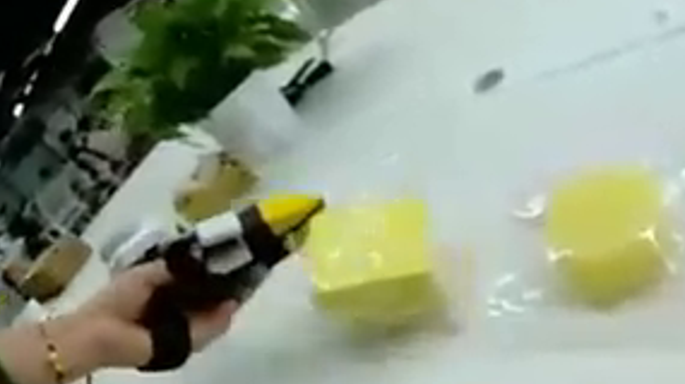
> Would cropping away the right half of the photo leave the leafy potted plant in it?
yes
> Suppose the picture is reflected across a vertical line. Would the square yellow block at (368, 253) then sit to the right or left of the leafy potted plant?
left
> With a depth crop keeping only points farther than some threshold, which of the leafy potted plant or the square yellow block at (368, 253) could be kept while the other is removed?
the leafy potted plant
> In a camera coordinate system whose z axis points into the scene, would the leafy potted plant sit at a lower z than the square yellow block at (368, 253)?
no
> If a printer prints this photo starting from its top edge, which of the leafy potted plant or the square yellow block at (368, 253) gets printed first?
the leafy potted plant
